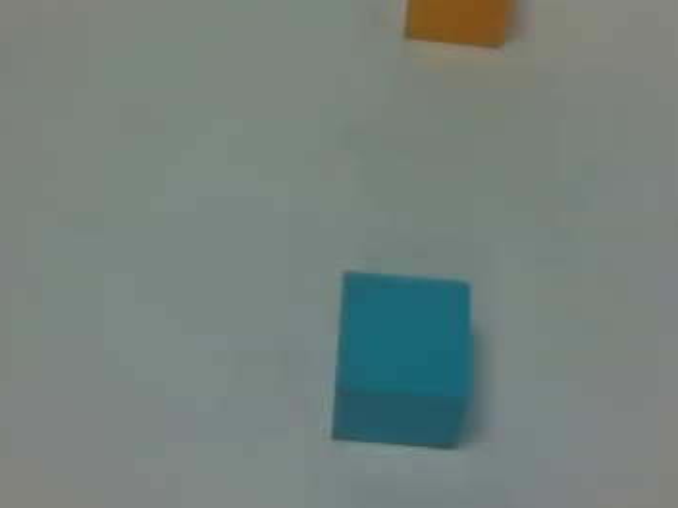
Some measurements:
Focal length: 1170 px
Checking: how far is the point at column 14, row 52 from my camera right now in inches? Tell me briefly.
19.0 inches or so.
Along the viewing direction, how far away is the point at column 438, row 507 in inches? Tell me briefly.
Around 14.9 inches.
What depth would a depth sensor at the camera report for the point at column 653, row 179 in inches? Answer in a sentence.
It's about 17.9 inches away.
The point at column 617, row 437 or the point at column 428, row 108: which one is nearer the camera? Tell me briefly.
Should be the point at column 617, row 437.
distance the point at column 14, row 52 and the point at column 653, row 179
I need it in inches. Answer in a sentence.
I get 10.4 inches.
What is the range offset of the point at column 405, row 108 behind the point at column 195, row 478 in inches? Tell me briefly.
Close to 3.5 inches.
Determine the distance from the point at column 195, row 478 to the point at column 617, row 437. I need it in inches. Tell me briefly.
5.4 inches or so.
